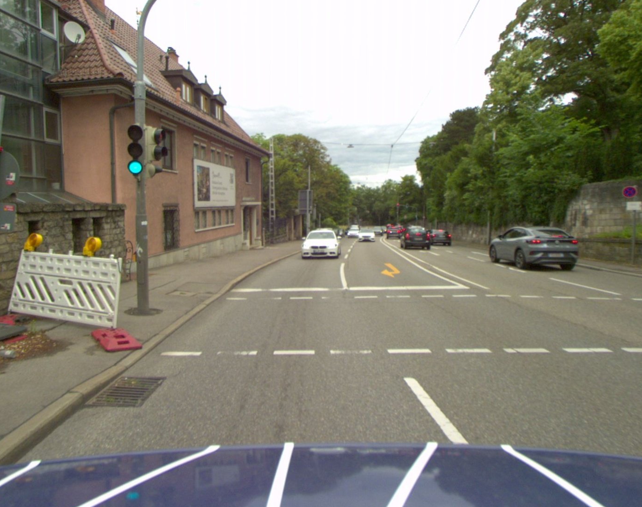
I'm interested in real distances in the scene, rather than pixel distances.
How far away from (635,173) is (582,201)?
231 cm

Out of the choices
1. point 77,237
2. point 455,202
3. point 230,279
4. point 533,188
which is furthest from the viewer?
point 455,202

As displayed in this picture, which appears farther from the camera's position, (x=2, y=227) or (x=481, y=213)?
(x=481, y=213)

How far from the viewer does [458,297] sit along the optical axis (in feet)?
32.6

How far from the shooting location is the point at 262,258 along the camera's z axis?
2090cm

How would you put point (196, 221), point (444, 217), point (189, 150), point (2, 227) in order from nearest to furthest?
1. point (2, 227)
2. point (189, 150)
3. point (196, 221)
4. point (444, 217)

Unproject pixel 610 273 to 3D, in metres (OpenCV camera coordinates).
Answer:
(9.93, 0.63, 15.57)

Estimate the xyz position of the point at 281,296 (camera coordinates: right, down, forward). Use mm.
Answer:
(-1030, 1043, 10469)

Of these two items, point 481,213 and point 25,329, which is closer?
point 25,329

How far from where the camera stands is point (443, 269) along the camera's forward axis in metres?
16.3

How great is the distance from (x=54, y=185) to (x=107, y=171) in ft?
6.02

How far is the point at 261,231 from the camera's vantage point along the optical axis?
97.3 feet

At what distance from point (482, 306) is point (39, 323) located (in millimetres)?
7872

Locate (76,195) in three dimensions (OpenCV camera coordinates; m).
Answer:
(-7.31, -1.71, 11.94)

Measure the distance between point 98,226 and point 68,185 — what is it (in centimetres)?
396

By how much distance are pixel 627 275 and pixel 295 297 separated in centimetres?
1155

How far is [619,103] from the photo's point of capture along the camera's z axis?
38693mm

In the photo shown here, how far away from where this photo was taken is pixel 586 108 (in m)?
38.3

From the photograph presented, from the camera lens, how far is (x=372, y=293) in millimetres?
10579

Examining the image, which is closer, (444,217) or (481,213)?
(481,213)

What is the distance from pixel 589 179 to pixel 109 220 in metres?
21.0

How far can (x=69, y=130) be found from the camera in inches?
462

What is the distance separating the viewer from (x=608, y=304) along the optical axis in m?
9.51
